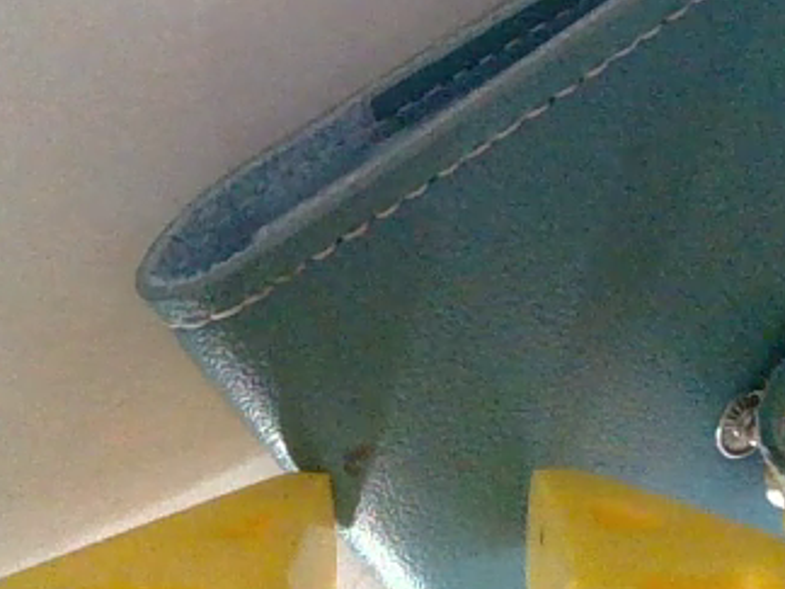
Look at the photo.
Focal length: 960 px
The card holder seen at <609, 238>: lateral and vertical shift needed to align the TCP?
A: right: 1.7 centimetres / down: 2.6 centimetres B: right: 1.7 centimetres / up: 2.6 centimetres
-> B
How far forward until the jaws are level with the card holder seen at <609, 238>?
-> 1.0 centimetres.
